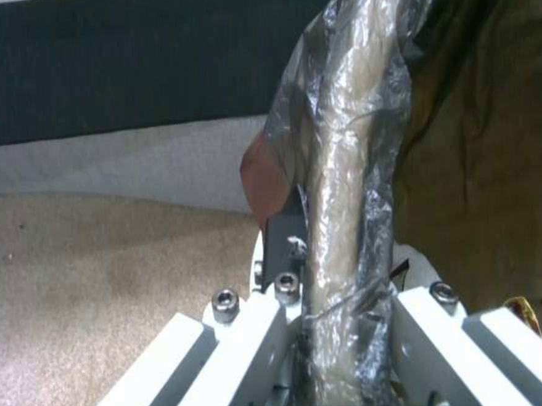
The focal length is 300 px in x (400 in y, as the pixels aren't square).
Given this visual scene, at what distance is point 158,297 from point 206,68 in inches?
11.61

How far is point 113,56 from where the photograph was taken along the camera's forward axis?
11.31 inches

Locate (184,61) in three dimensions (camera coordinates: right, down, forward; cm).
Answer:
(-8.7, -10.6, 30.4)

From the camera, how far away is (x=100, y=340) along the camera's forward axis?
1.473ft

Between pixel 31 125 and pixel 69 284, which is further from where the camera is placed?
pixel 69 284

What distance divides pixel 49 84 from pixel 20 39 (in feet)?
0.126

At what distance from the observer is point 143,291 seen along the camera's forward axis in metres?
0.481

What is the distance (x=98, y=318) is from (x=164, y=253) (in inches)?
4.82

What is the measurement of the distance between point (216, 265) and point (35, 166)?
324mm

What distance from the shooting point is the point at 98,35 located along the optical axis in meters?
0.271

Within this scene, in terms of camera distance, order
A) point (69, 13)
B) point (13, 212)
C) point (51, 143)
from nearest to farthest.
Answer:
1. point (69, 13)
2. point (51, 143)
3. point (13, 212)

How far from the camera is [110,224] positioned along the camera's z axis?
52.7cm

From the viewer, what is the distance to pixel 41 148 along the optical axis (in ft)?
1.518

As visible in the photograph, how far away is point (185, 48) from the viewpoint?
295mm

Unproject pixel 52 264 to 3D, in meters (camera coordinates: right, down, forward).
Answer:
(-0.367, 0.078, 0.498)

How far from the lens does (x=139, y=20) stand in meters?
0.269

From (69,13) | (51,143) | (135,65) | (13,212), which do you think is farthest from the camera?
(13,212)

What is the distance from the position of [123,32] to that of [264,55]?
13.4 centimetres

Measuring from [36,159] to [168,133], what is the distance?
24.9 cm

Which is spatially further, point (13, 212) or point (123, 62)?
point (13, 212)

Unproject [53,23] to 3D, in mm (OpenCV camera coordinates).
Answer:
(-186, -115, 257)

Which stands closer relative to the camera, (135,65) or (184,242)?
(135,65)

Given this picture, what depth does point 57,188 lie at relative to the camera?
1.750 feet
